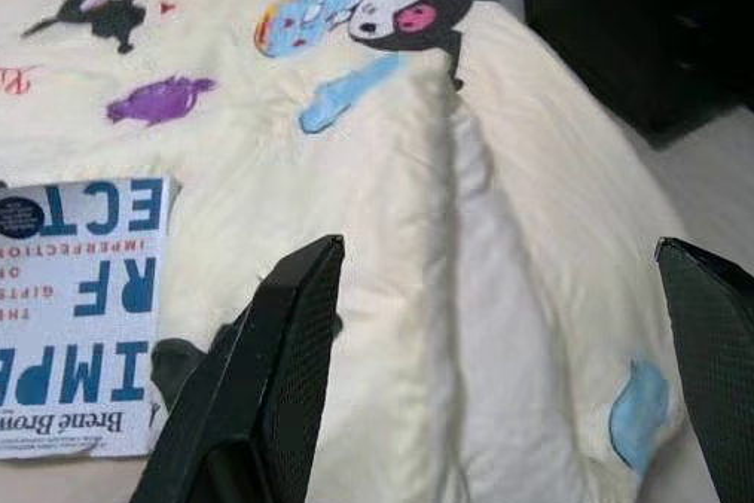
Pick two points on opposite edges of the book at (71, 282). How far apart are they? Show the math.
Actual size ≈ 18.9 cm
Endpoints: (71, 183), (71, 454)
Size in pixels = 454 − 183 = 271 px
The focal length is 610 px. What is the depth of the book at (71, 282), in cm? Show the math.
Depth = focal length × actual size ÷ size in pixels = 610 × 18.9 ÷ 271 = 42.5 cm
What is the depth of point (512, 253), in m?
0.402
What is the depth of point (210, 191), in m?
0.447
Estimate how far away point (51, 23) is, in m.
0.795
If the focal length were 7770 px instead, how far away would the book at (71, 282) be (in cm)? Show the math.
Depth = focal length × actual size ÷ size in pixels = 7770 × 18.9 ÷ 271 = 541.9 cm
